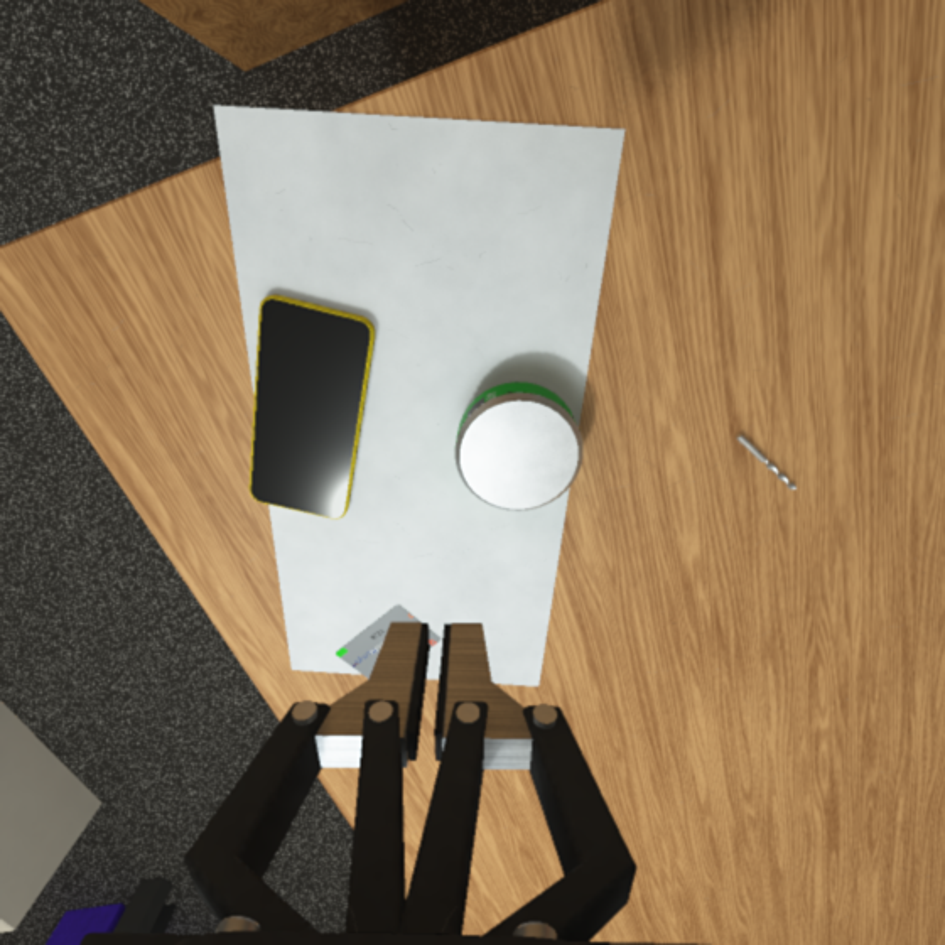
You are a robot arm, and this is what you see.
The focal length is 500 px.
to point at the card how must the gripper move in left right and up down
(Unit: mm) -> Left by 84 millimetres; down by 233 millimetres
With 500 millimetres more along my pointing direction, would I still be short of the drill bit? Return a boolean. -> False
Am I, at my fingertips, closer than 100 millimetres to the phone? Return a boolean. -> False
Does reaching the drill bit mean moving the hand left or right? -> Right
To reach the point at column 802, row 189, how far do I go left or right, up or down, forward or back? (Unit: mm) -> Right by 196 millimetres; up by 115 millimetres; forward by 236 millimetres
If the gripper moves 100 millimetres in the direction it points, is it still short of the can, or not? Return a boolean. -> True
I need the offset from my fingertips to the point at column 787, row 645 along my own left/right, up/down and forward/back axes. (Unit: mm) -> Right by 279 millimetres; down by 230 millimetres; forward by 233 millimetres
Please say if the can is on the left or right of the tool. -> Right
